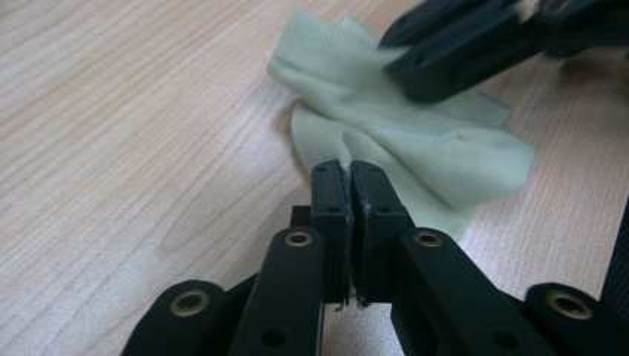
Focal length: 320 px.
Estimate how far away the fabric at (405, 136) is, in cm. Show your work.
Real size ≈ 9.1 cm
Opposite edges: (271, 59), (505, 193)
Apparent size = √((505 - 271)² + (193 - 59)²) = 270 px
Depth = focal length × real size / apparent size = 320 × 9.1 / 270 = 10.8 cm
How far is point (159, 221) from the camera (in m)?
0.11
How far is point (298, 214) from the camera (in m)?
0.09
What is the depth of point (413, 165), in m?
0.10
